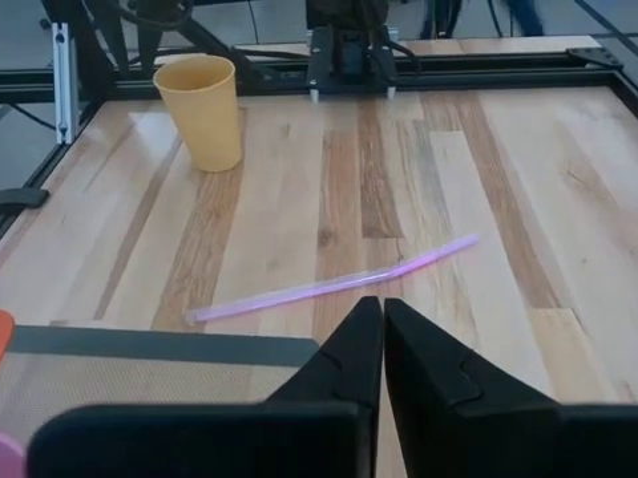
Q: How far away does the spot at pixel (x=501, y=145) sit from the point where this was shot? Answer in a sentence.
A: The camera sees the spot at pixel (x=501, y=145) at a depth of 49.9 centimetres.
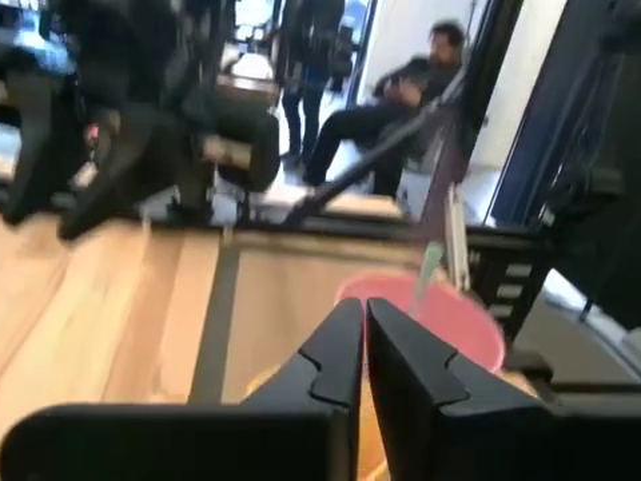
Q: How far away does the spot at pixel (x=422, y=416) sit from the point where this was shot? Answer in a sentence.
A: The camera sees the spot at pixel (x=422, y=416) at a depth of 6.3 centimetres.
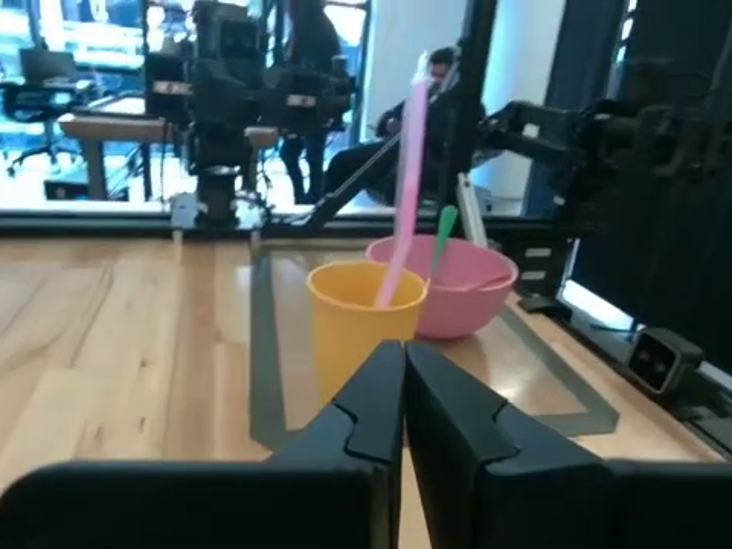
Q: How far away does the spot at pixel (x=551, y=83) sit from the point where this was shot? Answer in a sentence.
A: The camera sees the spot at pixel (x=551, y=83) at a depth of 281.6 centimetres.
